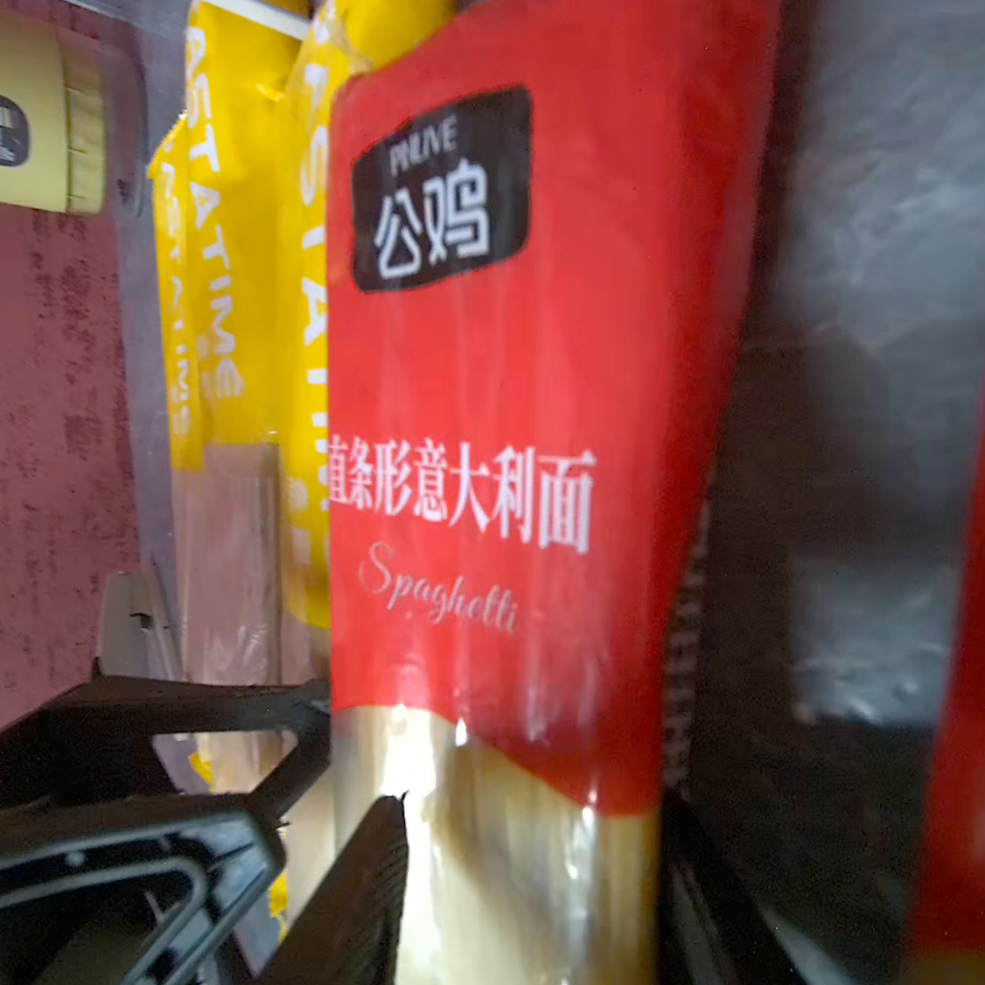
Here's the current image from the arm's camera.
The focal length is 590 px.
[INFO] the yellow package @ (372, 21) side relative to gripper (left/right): left
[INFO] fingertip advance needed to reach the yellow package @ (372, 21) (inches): 3.5
